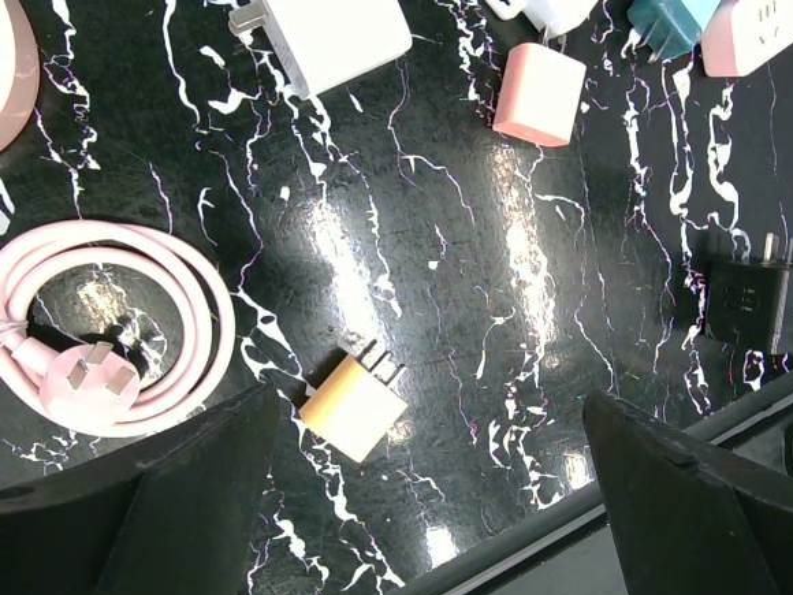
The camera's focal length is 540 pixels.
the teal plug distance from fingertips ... 29.1 centimetres
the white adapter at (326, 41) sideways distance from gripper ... left by 4.9 centimetres
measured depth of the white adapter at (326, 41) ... 23.3 centimetres
